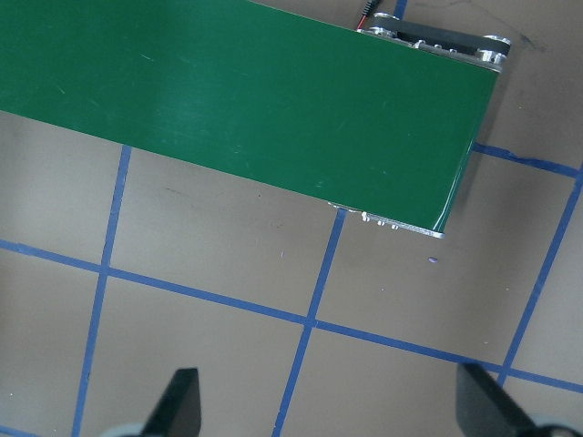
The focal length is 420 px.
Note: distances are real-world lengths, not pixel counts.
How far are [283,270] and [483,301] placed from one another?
0.231m

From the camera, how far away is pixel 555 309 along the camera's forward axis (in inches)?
18.95

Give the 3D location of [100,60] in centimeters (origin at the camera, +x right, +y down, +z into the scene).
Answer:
(-17.3, -14.0, 37.5)

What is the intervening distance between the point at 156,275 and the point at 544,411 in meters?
0.491

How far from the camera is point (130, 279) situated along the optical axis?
1.599ft

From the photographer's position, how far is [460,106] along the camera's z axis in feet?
1.230

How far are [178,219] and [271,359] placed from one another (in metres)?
0.197

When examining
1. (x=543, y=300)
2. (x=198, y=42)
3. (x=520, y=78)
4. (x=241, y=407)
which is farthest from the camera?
(x=241, y=407)

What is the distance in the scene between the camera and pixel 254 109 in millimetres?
379

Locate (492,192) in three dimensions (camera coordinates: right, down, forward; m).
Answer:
(0.214, -0.028, 0.458)

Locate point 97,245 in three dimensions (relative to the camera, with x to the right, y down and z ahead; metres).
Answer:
(-0.226, 0.031, 0.481)

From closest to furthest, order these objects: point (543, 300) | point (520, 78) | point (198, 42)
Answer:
point (198, 42)
point (520, 78)
point (543, 300)

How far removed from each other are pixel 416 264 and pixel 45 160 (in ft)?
1.407

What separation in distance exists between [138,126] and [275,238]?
0.608 ft

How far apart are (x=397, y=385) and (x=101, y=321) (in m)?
0.360

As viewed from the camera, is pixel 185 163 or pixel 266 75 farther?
pixel 185 163

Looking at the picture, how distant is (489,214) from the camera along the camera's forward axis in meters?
0.462

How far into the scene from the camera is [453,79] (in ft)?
1.216

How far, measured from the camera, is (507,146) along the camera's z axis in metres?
0.448

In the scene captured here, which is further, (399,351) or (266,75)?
(399,351)

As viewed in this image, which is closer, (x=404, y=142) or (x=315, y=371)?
(x=404, y=142)

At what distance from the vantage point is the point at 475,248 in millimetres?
470

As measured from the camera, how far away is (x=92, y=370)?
511mm
